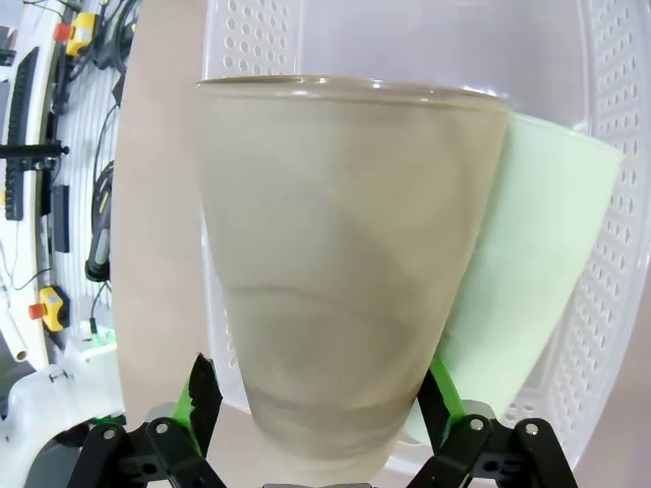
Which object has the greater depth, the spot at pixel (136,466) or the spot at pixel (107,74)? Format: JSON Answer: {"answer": "spot at pixel (107,74)"}
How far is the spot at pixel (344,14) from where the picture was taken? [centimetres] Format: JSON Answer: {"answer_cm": 21.9}
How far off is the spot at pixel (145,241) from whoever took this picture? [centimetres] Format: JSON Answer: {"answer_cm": 33.4}
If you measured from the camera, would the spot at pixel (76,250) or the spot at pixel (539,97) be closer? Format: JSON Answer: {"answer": "spot at pixel (539,97)"}
